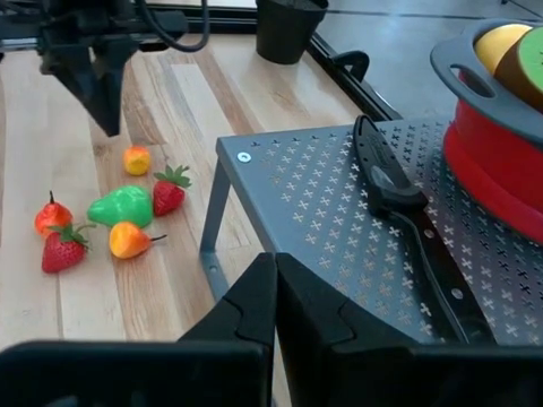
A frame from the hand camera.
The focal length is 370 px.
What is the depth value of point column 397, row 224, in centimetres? 22.9 centimetres
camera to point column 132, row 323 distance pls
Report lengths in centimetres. 28.4 centimetres
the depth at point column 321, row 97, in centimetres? 59.6 centimetres
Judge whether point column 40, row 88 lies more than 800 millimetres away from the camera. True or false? false
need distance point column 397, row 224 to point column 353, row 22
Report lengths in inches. 143.0 inches
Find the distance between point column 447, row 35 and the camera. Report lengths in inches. 145.2 inches
